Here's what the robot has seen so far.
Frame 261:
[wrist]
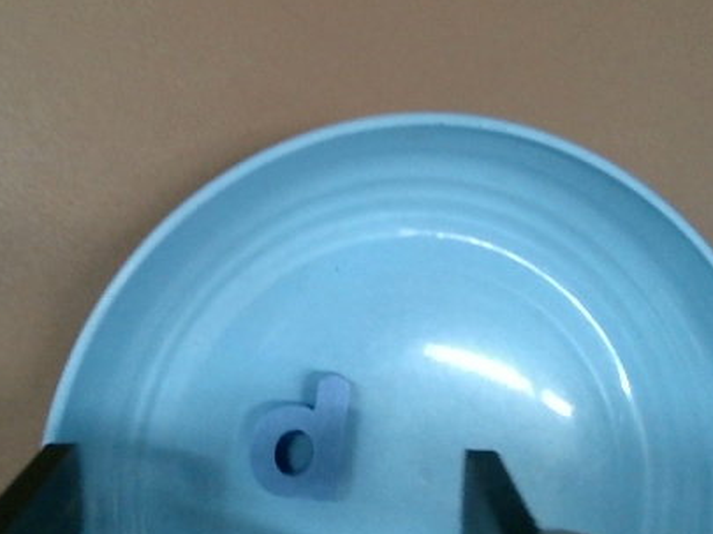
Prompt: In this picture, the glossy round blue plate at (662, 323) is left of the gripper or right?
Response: right

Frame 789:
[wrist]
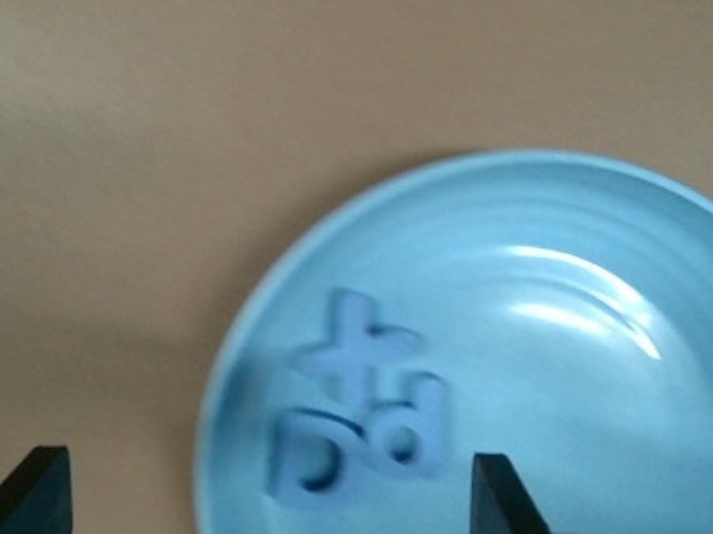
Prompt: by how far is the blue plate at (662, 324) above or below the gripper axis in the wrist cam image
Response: up 2.5 centimeters

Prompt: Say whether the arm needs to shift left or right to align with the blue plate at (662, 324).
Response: right

